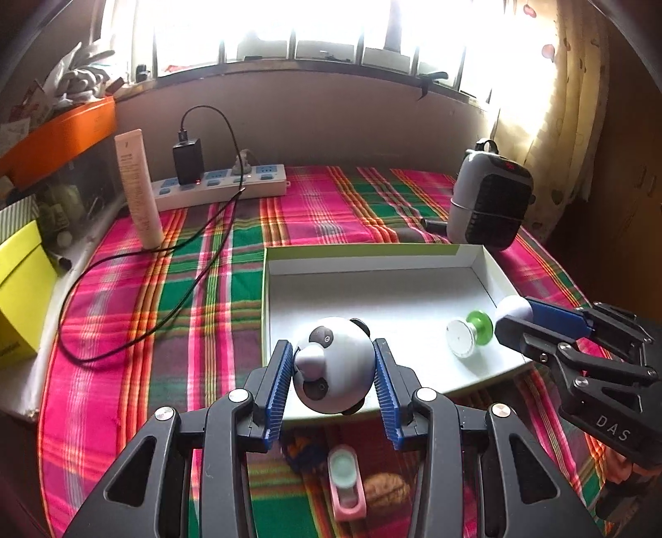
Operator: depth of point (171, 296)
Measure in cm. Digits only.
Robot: 21.1
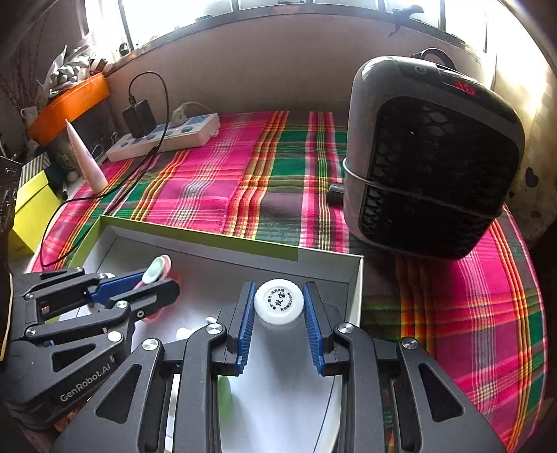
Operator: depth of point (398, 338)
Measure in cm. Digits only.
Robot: 11.0
